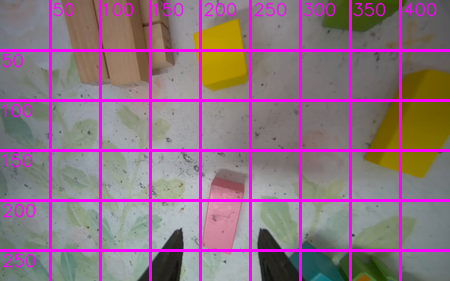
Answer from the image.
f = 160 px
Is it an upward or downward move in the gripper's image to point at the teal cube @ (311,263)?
down
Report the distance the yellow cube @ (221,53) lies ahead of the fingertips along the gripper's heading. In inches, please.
2.0 in
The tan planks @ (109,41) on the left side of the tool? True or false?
true
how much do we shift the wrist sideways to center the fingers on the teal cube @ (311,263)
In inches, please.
right by 3.0 in
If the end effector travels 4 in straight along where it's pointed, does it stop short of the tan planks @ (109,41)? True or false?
false
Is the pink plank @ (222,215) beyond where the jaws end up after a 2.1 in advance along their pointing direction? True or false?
false
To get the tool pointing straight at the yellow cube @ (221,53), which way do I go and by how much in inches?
right by 0.1 in, up by 3.7 in
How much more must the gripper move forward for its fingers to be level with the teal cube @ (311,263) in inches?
0.5 in
